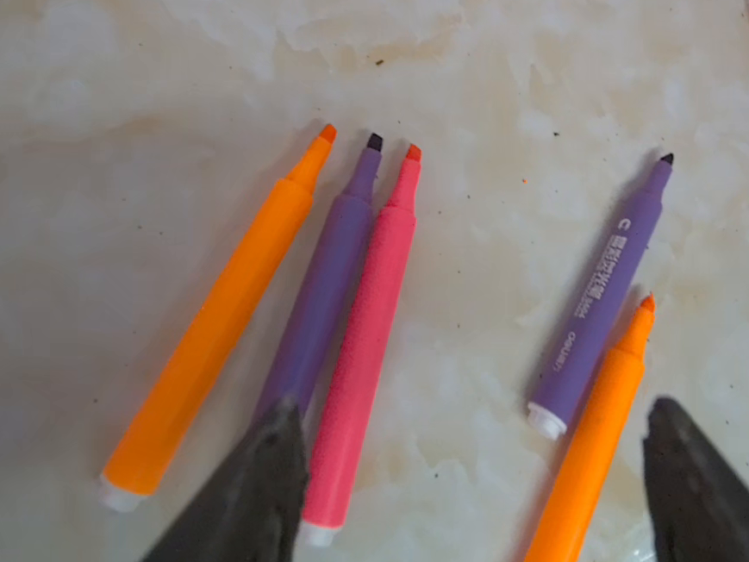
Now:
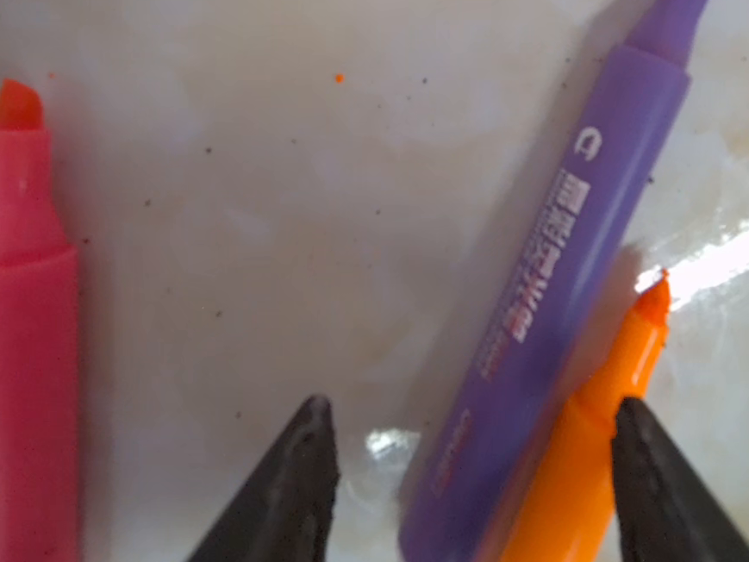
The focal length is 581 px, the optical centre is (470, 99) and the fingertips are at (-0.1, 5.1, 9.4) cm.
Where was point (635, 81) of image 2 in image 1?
[643, 203]
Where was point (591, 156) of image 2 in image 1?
[625, 229]
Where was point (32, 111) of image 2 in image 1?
[418, 157]
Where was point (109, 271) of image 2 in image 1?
[418, 238]
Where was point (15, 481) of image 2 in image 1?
[385, 309]
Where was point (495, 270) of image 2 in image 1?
[577, 279]
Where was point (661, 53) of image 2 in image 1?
[652, 196]
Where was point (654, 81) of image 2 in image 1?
[650, 204]
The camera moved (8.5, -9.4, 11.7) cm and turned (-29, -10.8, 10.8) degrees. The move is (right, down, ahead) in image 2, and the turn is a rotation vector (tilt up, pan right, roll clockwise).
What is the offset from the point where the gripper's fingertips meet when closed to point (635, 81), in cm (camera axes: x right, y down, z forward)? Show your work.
Same point in image 1: (643, 203)
Lens distortion: small, but non-square pixels can throw off triangulation
Depth ≈ 9.7 cm
Right of the camera = (x - centre x) × depth / focal length = (635 - 470) × 9.7 / 581 = 2.8 cm
Down from the camera = (y - centre y) × depth / focal length = (81 - 99) × 9.7 / 581 = -0.3 cm
From the fingertips = (right, down, depth) - fingertips = (2.8, -0.3, 9.7) - (-0.1, 5.1, 9.4) = (2.9, -5.4, 0.3) cm
Between the fingers? no
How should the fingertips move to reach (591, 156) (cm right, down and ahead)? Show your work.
Same point in image 1: (625, 229)
Lens distortion: small
Corrected for the turn = (625, 229) rotated by (29, 10.8, -10.8) degrees = (753, -120)
Shift in y = -120 - 156 = -276 px
Pixels from centre = -120 - 99 = -219 px
Depth = (focal length × move down - pixels from centre × move ahead) / shift = (581 × (-9.4) - (-219) × 11.7) / (-276) = (-5461.4 - (-2562.3)) / (-276) = -2899.1 / (-276) = 10.5 cm
Right of the camera = (x - centre x) × depth / focal length = (591 - 470) × 10.5 / 581 = 2.2 cm
Down from the camera = (y - centre y) × depth / focal length = (156 - 99) × 10.5 / 581 = 1.0 cm
From the fingertips = (right, down, depth) - fingertips = (2.2, 1.0, 10.5) - (-0.1, 5.1, 9.4) = (2.3, -4.1, 1.1) cm
Between the fingers? no
